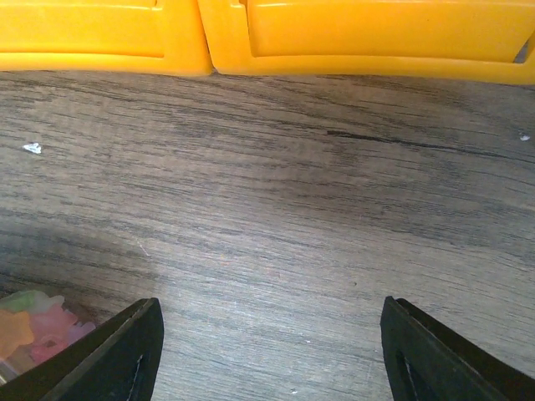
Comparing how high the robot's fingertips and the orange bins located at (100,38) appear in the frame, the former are lower.
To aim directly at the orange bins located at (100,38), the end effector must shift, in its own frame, up.
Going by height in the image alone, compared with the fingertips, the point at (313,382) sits lower.
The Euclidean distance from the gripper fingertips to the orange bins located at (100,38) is 11.5 cm.
